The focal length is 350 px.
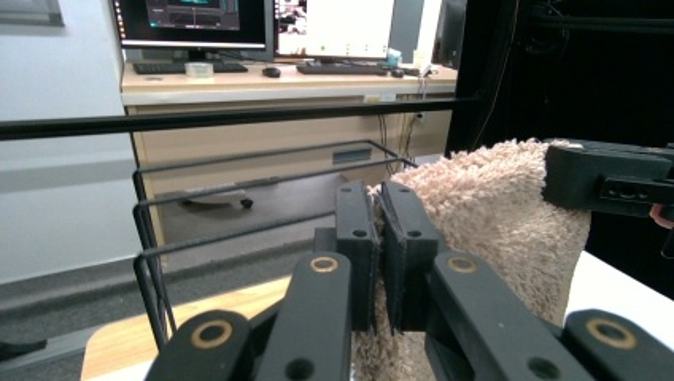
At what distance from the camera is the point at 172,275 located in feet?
4.515

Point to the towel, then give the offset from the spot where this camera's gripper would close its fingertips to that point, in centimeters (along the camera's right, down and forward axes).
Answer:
(495, 208), offset (5.3, 0.0, 2.3)

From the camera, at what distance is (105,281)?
1.316m

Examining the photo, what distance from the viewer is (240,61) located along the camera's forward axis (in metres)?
1.662

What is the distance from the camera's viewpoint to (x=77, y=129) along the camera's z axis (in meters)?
0.845

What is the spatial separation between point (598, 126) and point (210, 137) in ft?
4.811

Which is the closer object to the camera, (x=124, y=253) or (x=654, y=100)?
(x=654, y=100)

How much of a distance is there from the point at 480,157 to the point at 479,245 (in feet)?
0.117

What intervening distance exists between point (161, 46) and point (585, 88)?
1701 millimetres

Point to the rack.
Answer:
(240, 197)

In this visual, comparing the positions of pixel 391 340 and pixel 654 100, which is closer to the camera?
pixel 391 340

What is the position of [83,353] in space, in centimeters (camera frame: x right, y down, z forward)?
(-78.5, 50.2, 105.7)

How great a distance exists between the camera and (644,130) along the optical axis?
1.156m

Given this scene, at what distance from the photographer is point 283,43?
163.6 cm

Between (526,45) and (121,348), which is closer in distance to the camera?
(121,348)

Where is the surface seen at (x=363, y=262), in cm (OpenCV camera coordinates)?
(0.6, 1.7, 8.1)

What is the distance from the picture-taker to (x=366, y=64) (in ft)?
5.863

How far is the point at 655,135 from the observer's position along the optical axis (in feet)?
3.698

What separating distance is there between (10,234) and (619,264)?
2.165 m
